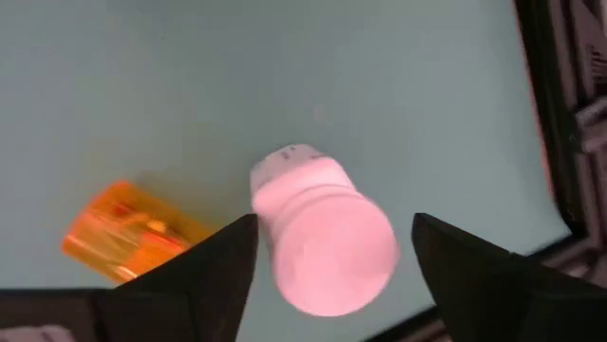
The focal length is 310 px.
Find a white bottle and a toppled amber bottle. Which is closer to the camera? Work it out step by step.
White bottle: at (322, 233), depth ≈ 9.3 cm
Toppled amber bottle: at (128, 228), depth ≈ 13.0 cm
Compare the depths: 9.3 < 13.0
Closer: white bottle
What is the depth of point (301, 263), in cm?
9.3
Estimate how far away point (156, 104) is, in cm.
15.0
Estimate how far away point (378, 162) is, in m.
0.178
